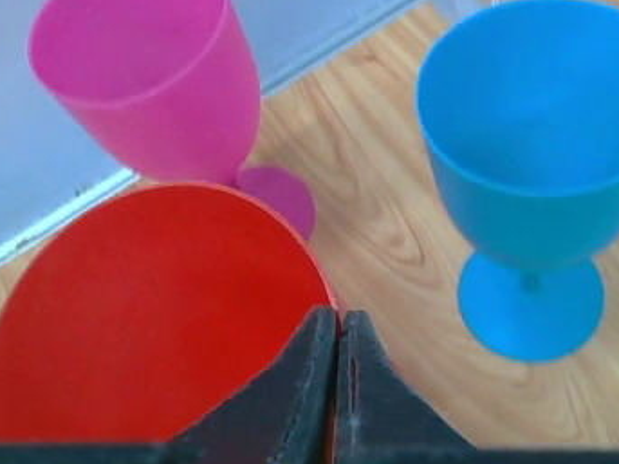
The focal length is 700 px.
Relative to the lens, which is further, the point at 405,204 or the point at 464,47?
the point at 405,204

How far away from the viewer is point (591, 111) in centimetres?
26.8

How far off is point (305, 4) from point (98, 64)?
0.227 m

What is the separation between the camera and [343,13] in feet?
1.747

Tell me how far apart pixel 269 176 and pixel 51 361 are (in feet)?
0.881

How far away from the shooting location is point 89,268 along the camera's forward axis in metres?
0.176

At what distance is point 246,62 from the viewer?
0.974 feet

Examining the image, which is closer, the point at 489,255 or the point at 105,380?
the point at 105,380

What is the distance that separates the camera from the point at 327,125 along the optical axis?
1.454ft

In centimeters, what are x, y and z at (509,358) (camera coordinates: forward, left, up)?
(34.8, -10.2, -6.4)

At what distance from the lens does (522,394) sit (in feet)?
1.111

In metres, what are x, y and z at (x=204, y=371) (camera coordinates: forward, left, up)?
(0.195, 0.028, -0.038)

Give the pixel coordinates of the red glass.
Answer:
[132, 322]

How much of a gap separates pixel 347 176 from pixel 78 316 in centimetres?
26.2

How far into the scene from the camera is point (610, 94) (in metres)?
0.254

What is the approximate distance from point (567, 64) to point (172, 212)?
0.544 ft

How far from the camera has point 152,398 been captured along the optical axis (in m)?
0.191

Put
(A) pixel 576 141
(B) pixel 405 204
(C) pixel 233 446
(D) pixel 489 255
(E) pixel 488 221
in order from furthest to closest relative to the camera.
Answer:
(B) pixel 405 204 > (A) pixel 576 141 > (D) pixel 489 255 > (E) pixel 488 221 > (C) pixel 233 446
